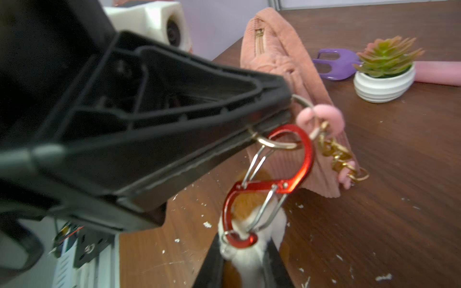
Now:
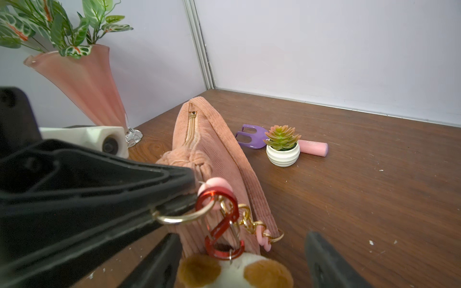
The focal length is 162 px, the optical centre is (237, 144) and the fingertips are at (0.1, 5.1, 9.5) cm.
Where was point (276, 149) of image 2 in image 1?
[374, 76]
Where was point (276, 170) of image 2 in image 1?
[367, 107]
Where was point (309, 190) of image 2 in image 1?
[420, 135]
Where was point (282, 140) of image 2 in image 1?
[386, 61]
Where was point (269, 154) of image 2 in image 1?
[360, 84]
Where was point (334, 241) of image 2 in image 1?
[457, 203]
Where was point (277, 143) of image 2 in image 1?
[377, 66]
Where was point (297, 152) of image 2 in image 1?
[410, 79]
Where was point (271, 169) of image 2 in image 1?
[358, 106]
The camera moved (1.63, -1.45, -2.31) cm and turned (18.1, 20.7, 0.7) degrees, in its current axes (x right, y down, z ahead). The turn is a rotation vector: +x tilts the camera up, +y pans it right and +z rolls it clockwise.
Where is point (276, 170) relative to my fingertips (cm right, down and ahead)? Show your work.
Match in image 1: (367, 107)
Lens distortion: small
Without the rotation = (367, 107) rotated by (-18.1, -20.7, -0.7) degrees = (288, 160)
Parallax in x = 288 − 276 = 12 px
Pixels from centre = 288 − 237 = 51 px
Depth = (focal length × move right − pixels from centre × move ahead) ÷ parallax = (162 × 1.63 − 51 × (-2.31)) ÷ 12 = (264.06 − (-117.81)) ÷ 12 = 381.87 ÷ 12 = 31.8 cm
Right of the camera ≈ 7.8 cm
Down from the camera ≈ 4.7 cm
From the fingertips = (right, down, depth) − fingertips = (7.8, 4.7, 31.8) − (0.1, 5.1, 9.5) = (7.7, -0.4, 22.3) cm
Would closing now pinch that exact spot? no
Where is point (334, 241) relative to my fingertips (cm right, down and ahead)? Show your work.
Match in image 1: (457, 203)
Lens distortion: small
Without the rotation = (457, 203) rotated by (-18.1, -20.7, -0.7) degrees = (360, 236)
Parallax in x = 360 − 334 = 26 px
Pixels from centre = 360 − 237 = 123 px
Depth = (focal length × move right − pixels from centre × move ahead) ÷ parallax = (162 × 1.63 − 123 × (-2.31)) ÷ 26 = (264.06 − (-284.13)) ÷ 26 = 548.19 ÷ 26 = 21.1 cm
Right of the camera ≈ 12.6 cm
Down from the camera ≈ 11.8 cm
From the fingertips = (right, down, depth) − fingertips = (12.6, 11.8, 21.1) − (0.1, 5.1, 9.5) = (12.5, 6.7, 11.6) cm
Would closing now pinch that exact spot? no
